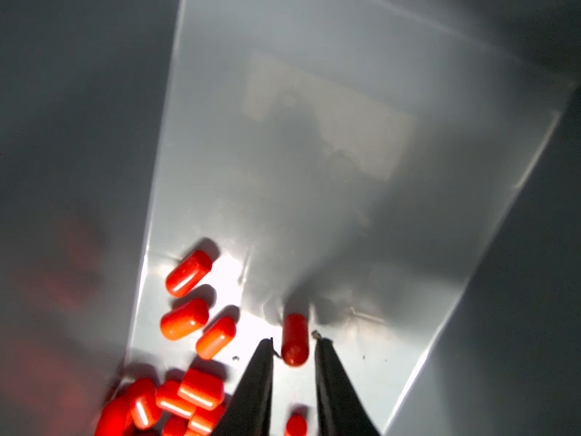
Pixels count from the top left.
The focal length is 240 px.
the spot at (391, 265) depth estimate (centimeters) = 10
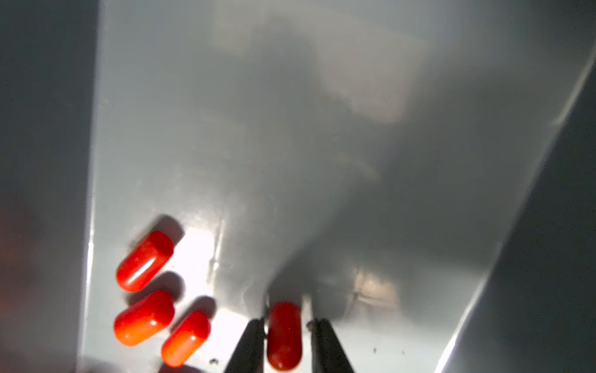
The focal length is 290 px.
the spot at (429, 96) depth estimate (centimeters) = 8
